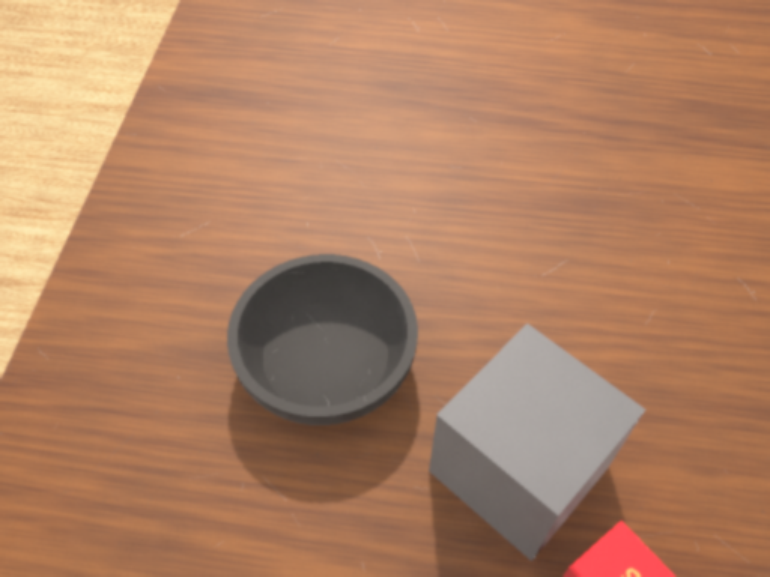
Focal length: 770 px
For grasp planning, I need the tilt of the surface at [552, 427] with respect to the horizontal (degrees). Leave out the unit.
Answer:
0
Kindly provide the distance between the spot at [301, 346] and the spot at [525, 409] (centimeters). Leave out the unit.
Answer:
10.5
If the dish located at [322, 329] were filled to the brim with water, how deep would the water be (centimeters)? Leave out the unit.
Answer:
1.9
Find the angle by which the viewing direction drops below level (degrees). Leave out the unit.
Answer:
55
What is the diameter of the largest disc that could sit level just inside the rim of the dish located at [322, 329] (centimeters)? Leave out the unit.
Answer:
6.6
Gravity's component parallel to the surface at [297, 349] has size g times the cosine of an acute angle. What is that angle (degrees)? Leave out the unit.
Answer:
90
